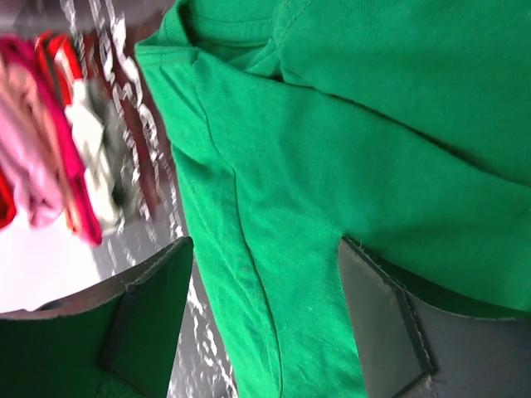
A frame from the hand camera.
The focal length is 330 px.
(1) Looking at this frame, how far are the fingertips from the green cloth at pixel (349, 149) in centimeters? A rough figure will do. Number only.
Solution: 6
